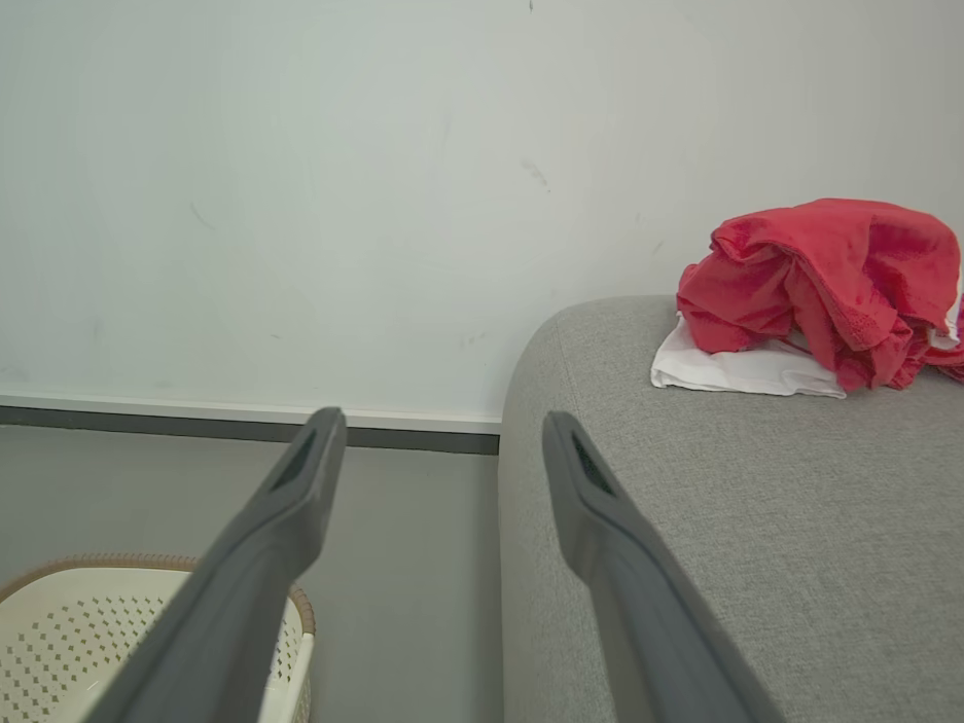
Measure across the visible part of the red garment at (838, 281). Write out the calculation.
Real size ~ 11.5 cm
Edges: (835, 200), (843, 388)
Size in the image = sqrt((843 - 835)**2 + (388 - 200)**2) = 188 px
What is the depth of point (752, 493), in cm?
26.2
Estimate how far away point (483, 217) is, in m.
0.616
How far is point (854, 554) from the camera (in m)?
0.223
